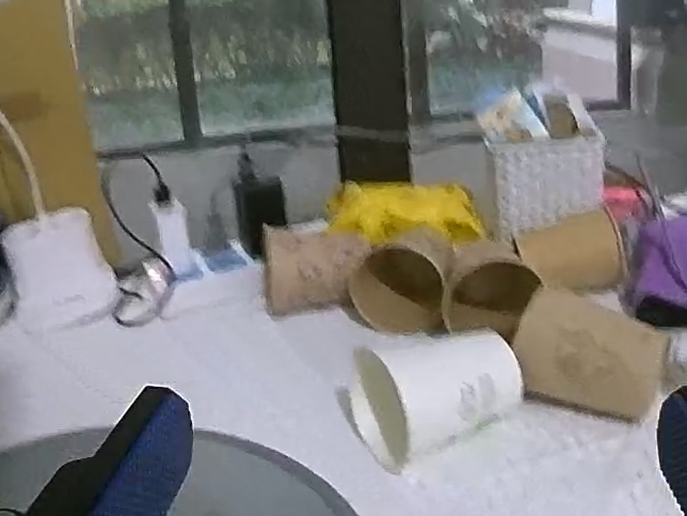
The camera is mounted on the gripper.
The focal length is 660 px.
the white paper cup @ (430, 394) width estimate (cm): 5.6
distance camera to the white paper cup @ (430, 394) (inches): 13.0
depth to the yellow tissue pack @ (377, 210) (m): 0.571
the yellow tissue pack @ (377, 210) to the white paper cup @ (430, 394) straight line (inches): 10.4
